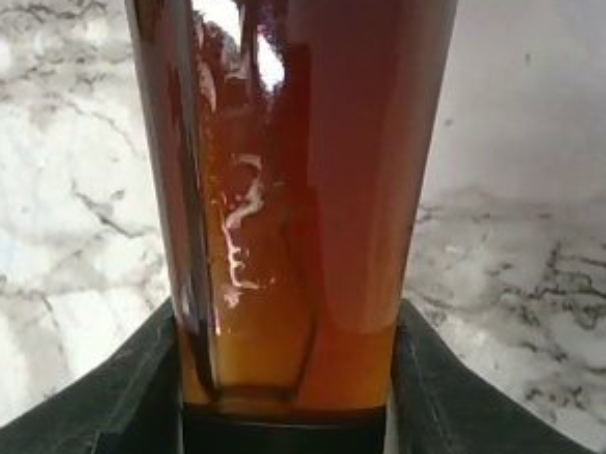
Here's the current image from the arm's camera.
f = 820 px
Query: please estimate depth for pixel 154,384
Report lengths in centimeters. Reply in plain English.
Result: 10.3 cm or so.
Query: depth check: pixel 536,220 beyond pixel 28,142?
Result: No
Query: distance camera pixel 237,206
Report lengths in centimeters. Reply in plain English.
Result: Somewhere near 10.9 cm.
Query: Checking: how far is pixel 343,262 from my camera right now? Report lengths in centimeters. Reply in plain English.
Result: 11.0 cm.
Query: please estimate depth for pixel 553,289
Report lengths in centimeters. Reply in plain English.
Result: The camera is 19.3 cm from pixel 553,289.
Query: Guess how far pixel 200,251 is from the lens. Report lengths in centimeters. Reply in plain English.
Result: The depth is 11.4 cm.
Query: How much distance lies between pixel 200,251 and pixel 343,262, point to point? Report lengths in centimeters. Reply in plain English.
Result: ~2.0 cm
